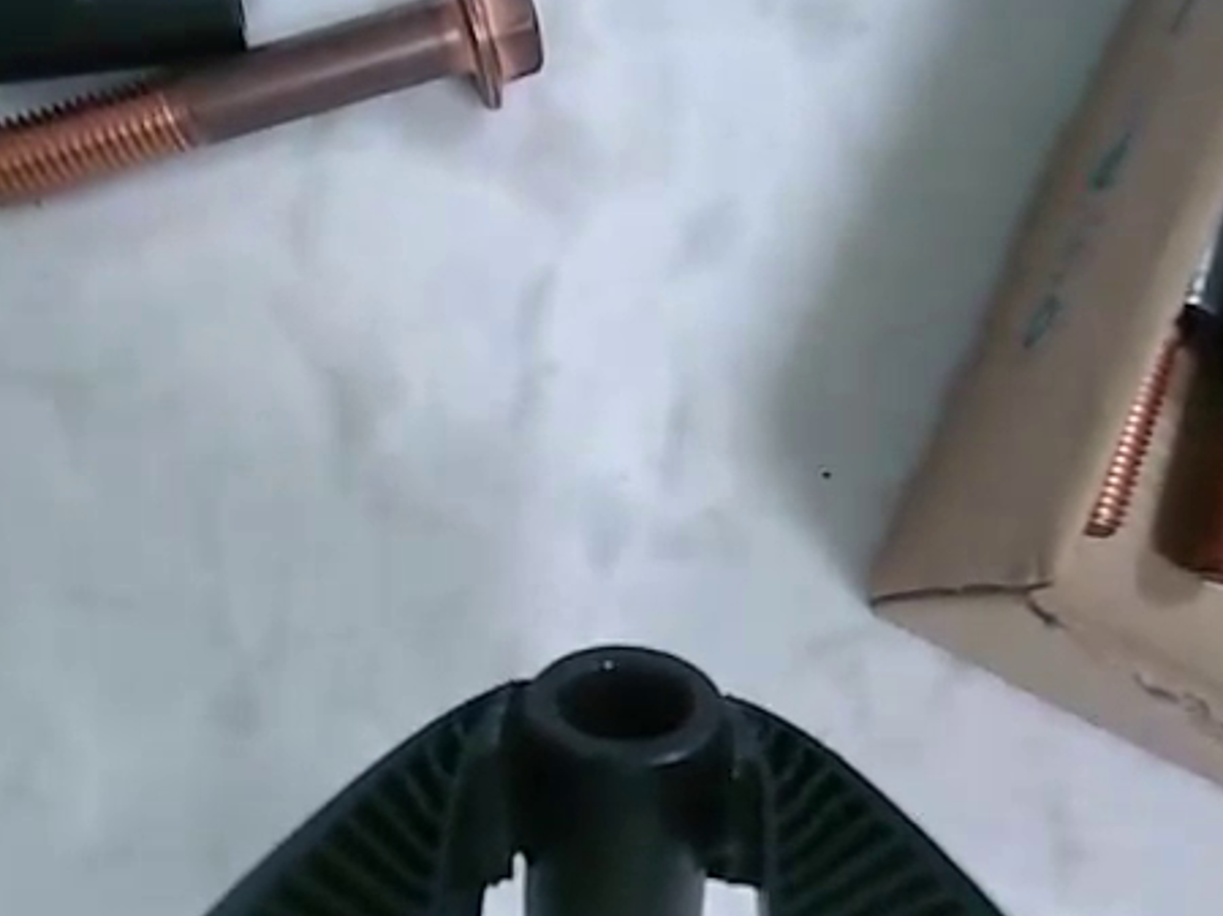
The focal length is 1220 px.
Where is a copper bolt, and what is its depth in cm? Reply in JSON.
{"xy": [479, 28], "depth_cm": 15.1}
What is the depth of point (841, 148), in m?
0.172
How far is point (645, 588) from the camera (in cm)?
16.3
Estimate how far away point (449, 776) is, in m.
0.115
